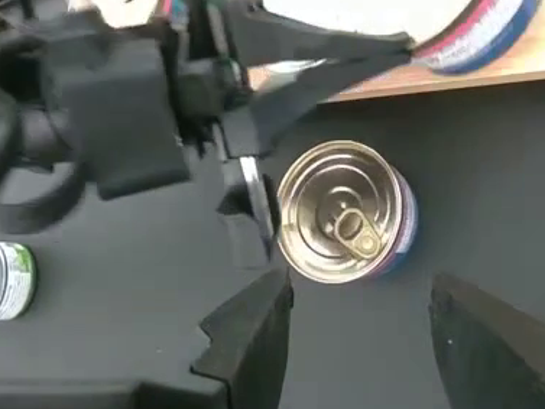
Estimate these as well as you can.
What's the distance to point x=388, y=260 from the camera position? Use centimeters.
26.1
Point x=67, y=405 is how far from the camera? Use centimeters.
3.6
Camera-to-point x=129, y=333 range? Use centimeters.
43.4
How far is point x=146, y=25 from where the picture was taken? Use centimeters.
19.6
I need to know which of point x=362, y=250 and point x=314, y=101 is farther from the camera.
point x=362, y=250
